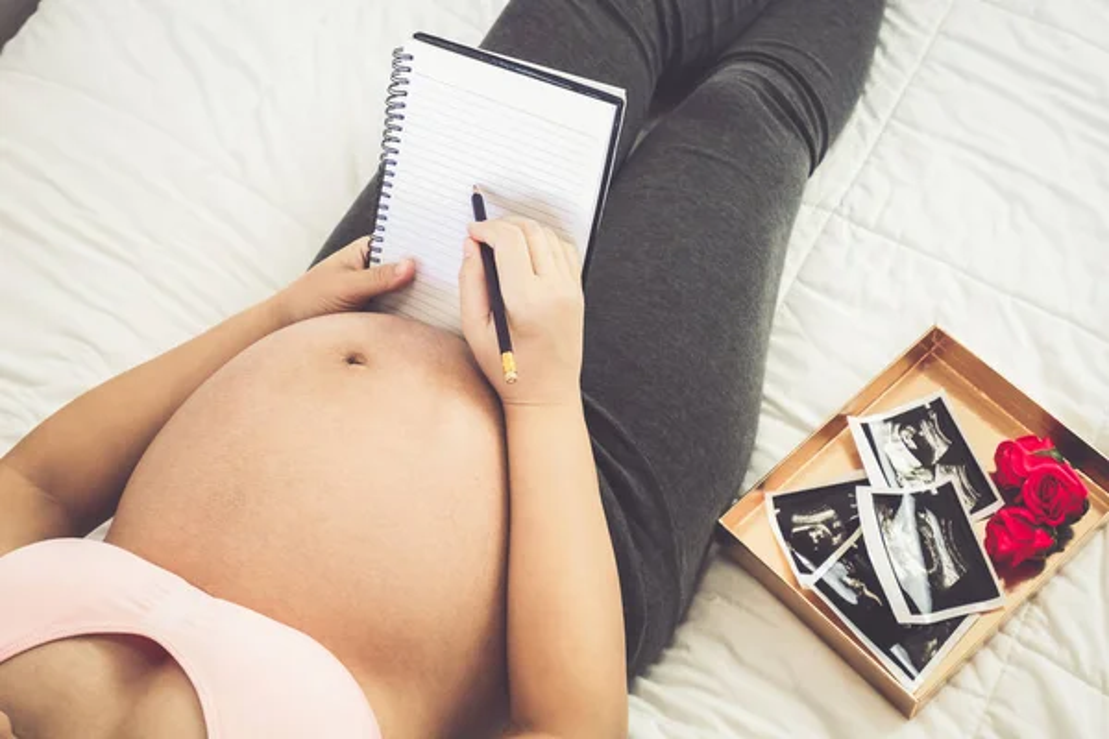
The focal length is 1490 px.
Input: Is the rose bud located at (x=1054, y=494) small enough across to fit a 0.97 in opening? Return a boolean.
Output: false
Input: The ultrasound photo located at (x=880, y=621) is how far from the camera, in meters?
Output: Approximately 1.075 m.
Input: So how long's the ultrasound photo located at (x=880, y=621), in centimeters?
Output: close to 10.5 cm
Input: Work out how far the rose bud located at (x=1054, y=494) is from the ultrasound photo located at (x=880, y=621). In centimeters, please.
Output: I get 15.6 cm.
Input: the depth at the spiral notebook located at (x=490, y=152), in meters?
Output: About 1.000 m from the camera.
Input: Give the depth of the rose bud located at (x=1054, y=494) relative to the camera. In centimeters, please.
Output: It's 107.9 cm away.
